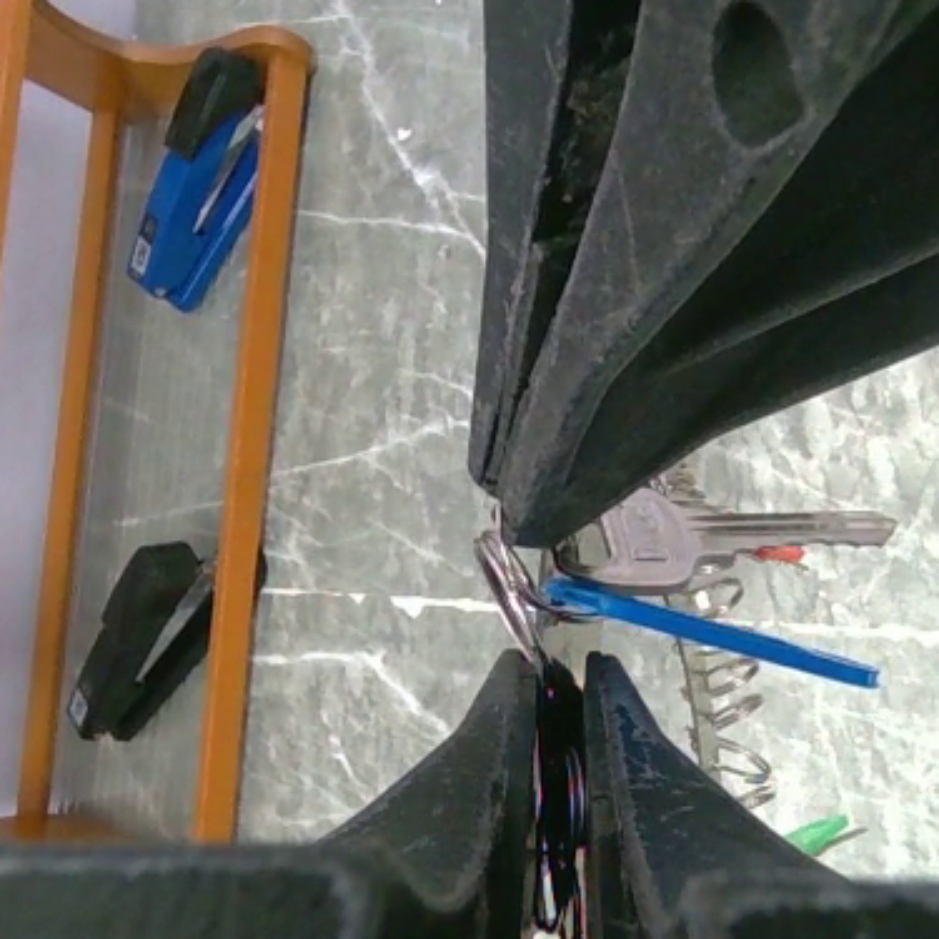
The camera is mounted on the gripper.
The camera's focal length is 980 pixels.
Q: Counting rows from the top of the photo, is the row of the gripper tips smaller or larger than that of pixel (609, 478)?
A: The row number is larger for the gripper tips.
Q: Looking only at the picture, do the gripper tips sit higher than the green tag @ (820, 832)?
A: Yes.
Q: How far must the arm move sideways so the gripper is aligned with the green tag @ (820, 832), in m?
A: It's 0.097 m to the right.
